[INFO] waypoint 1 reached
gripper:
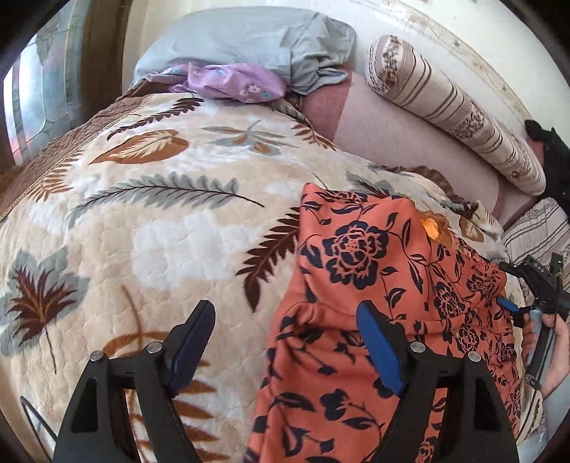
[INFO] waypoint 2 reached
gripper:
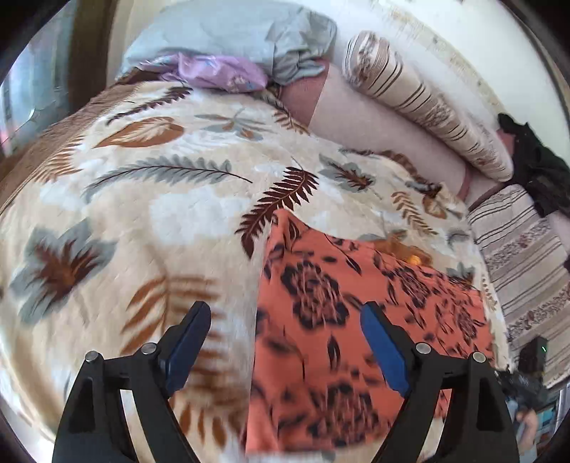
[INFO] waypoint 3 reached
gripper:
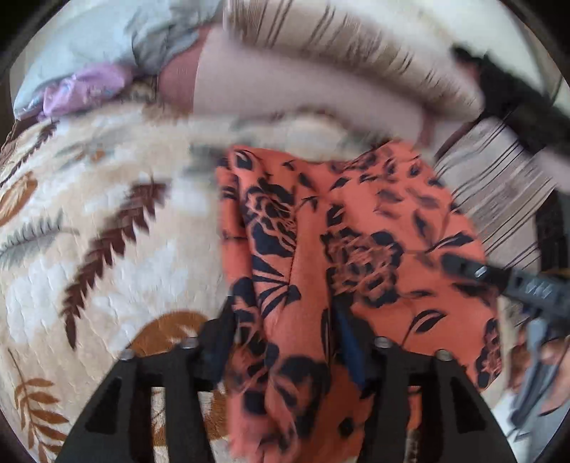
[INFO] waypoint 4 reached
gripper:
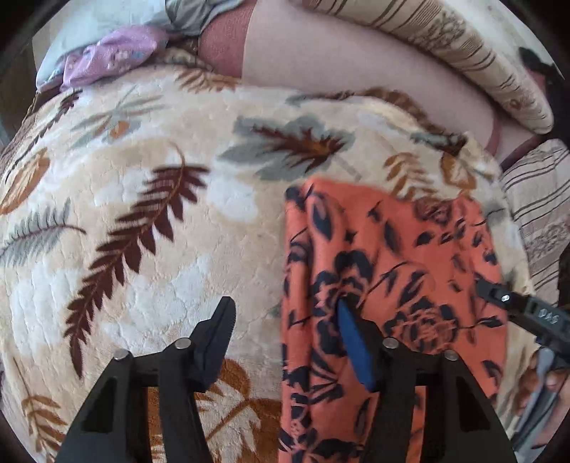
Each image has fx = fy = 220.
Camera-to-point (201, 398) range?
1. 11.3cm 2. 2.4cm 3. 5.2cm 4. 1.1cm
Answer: 1. 11.3cm
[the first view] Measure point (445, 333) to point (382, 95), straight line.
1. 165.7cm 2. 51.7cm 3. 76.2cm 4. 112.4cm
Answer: 2. 51.7cm
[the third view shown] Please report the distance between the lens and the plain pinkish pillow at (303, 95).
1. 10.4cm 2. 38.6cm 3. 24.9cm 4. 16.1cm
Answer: 2. 38.6cm
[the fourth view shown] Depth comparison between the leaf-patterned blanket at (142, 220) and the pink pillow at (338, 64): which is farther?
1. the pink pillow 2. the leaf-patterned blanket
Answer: 1. the pink pillow
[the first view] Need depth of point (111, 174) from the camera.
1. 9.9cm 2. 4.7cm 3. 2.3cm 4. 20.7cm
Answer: 4. 20.7cm
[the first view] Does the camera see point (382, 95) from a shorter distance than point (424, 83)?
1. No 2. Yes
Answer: 1. No
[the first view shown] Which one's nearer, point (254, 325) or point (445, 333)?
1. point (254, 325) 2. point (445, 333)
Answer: 1. point (254, 325)
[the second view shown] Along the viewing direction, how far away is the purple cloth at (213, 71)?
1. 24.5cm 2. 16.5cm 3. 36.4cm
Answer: 3. 36.4cm
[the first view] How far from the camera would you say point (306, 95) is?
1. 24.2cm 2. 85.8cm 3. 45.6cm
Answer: 3. 45.6cm
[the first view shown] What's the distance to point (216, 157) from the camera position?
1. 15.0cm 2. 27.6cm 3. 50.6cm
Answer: 2. 27.6cm
